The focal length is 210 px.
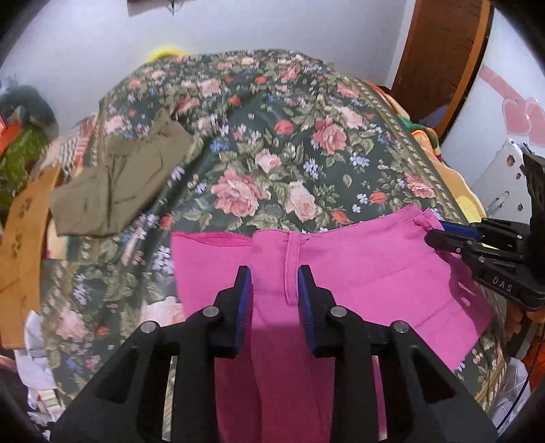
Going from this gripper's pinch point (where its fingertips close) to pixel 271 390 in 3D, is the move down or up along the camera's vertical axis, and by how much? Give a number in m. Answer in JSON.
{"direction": "down", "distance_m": 0.056}

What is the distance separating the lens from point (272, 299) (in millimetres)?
122

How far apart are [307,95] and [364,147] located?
0.143 meters

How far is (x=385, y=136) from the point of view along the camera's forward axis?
0.299 meters

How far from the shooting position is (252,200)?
207 mm

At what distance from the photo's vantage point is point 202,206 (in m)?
0.198

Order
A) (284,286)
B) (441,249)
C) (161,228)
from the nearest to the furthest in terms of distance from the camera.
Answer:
(284,286) → (441,249) → (161,228)

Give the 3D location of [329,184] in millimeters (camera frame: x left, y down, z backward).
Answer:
(-70, -43, -252)

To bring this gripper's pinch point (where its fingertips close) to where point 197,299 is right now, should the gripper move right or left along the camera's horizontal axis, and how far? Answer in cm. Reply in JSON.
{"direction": "left", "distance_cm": 4.8}

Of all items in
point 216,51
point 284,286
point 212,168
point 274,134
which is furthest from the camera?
point 216,51

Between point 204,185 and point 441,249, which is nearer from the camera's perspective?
point 441,249

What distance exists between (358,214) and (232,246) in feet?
0.499

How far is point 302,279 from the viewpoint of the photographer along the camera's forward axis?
0.338 feet

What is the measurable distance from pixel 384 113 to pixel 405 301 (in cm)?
37.7

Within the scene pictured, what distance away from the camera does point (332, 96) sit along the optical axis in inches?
13.52

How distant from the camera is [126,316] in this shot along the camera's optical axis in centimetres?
16.0

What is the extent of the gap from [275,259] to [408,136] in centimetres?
38.0

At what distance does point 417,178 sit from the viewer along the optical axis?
269mm

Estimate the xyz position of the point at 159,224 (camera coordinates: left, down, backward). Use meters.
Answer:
(0.121, 0.006, -0.200)

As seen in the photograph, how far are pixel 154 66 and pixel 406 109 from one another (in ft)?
7.420

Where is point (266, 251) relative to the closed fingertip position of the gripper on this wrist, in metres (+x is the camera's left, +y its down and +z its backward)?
(0.004, -0.013, -0.012)

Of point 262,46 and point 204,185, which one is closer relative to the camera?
point 204,185

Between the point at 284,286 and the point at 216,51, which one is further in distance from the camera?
the point at 216,51

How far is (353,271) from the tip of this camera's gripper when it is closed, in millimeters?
68

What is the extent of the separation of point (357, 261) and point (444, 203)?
21.6 cm

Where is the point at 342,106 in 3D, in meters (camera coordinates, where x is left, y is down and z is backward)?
(-0.121, -0.199, -0.317)

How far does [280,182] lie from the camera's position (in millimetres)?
230
